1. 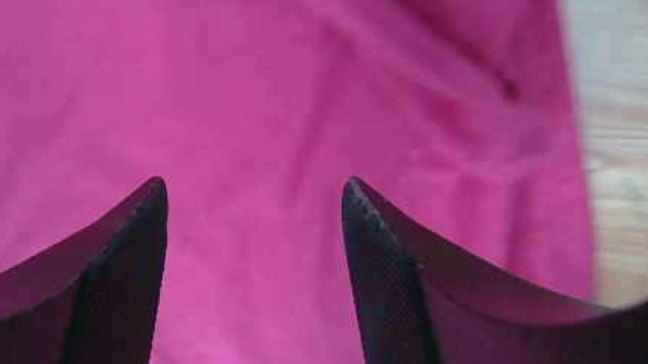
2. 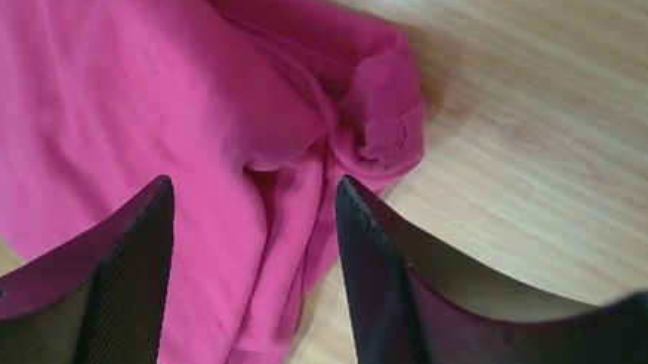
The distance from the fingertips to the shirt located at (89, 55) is 8.6 centimeters.
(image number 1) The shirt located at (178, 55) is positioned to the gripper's left.
